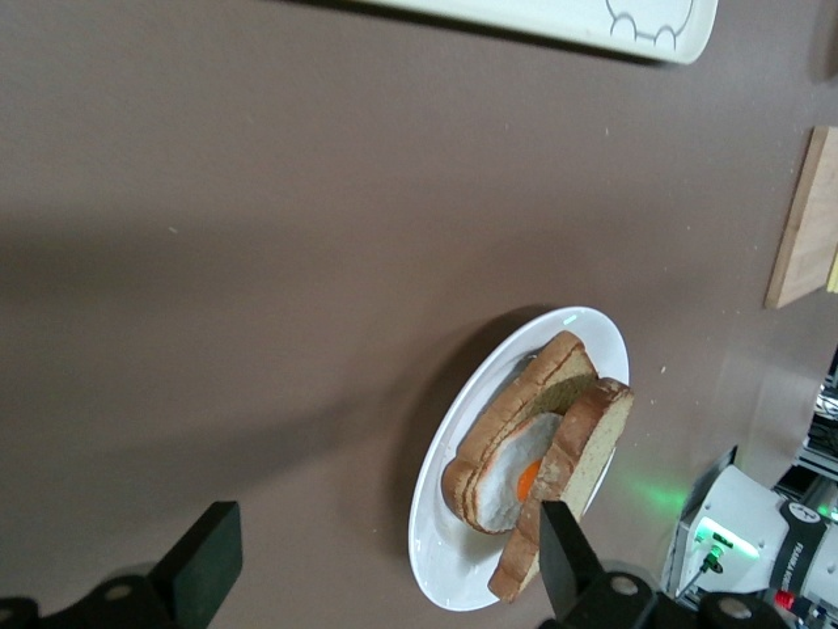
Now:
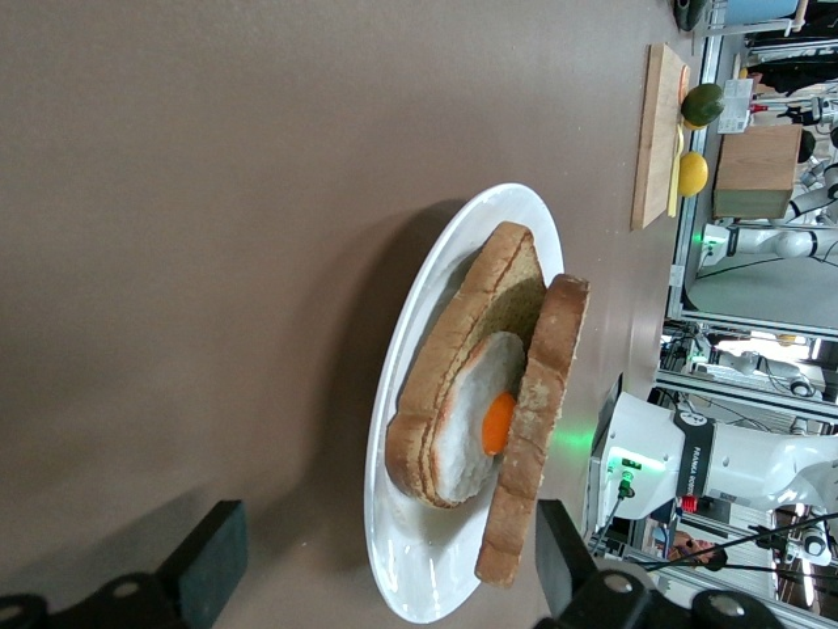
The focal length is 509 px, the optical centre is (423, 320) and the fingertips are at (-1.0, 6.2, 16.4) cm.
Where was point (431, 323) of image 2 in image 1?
[493, 397]
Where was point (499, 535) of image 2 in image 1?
[509, 564]
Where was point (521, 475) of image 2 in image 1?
[532, 525]
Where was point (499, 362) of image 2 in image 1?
[542, 436]
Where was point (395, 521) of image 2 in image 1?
[440, 532]
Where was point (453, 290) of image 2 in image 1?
[516, 374]
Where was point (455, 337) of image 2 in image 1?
[506, 413]
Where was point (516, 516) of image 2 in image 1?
[523, 554]
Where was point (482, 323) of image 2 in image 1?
[530, 405]
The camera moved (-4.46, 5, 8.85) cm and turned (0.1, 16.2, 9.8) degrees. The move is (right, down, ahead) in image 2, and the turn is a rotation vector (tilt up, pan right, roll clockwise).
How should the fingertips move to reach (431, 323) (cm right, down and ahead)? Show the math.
Same point in image 1: (493, 397)
Lens distortion: small
Corrected for the turn = (493, 397) rotated by (-0.1, -16.2, -9.8) degrees = (361, 397)
Parallax in y = 397 − 323 = 74 px
Pixels from centre = 397 − 320 = 77 px
Depth = (focal length × move down − pixels from centre × move ahead) ÷ parallax = (509 × 5 − 77 × 8.85) ÷ 74 = (2545 − 681.45) ÷ 74 = 1863.55 ÷ 74 = 25.2 cm
Right of the camera = (x − centre x) × depth ÷ focal length = (431 − 423) × 25.2 ÷ 509 = 0.4 cm
Down from the camera = (y − centre y) × depth ÷ focal length = (323 − 320) × 25.2 ÷ 509 = 0.1 cm
Offset = (right, down, depth) − fingertips = (0.4, 0.1, 25.2) − (-1.0, 6.2, 16.4) = (1.4, -6.1, 8.8) cm
If I closed now, would that point be between the fingertips? no
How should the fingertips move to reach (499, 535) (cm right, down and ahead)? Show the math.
Same point in image 1: (509, 564)
Lens distortion: small
Corrected for the turn = (509, 564) rotated by (-0.1, -16.2, -9.8) degrees = (404, 555)
Parallax in x = 404 − 499 = -95 px
Pixels from centre = 404 − 423 = -19 px
Depth = (focal length × move right − pixels from centre × move ahead) ÷ parallax = (509 × (-4.46) − (-19) × 8.85) ÷ (-95) = (-2270.14 − (-168.15)) ÷ (-95) = -2101.99 ÷ (-95) = 22.1 cm
Right of the camera = (x − centre x) × depth ÷ focal length = (499 − 423) × 22.1 ÷ 509 = 3.3 cm
Down from the camera = (y − centre y) × depth ÷ focal length = (535 − 320) × 22.1 ÷ 509 = 9.3 cm
Offset = (right, down, depth) − fingertips = (3.3, 9.3, 22.1) − (-1.0, 6.2, 16.4) = (4.3, 3.1, 5.7) cm
If I closed now, would that point be between the fingertips? no
